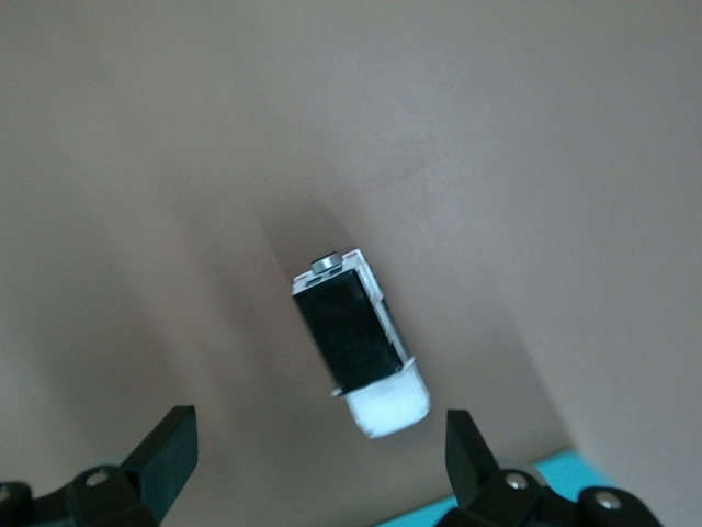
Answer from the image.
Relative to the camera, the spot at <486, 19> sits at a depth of 27.9 cm.
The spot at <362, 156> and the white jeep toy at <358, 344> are 12.9 cm apart.
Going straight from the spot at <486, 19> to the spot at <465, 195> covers 11.6 cm.
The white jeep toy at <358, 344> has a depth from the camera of 25.2 cm.
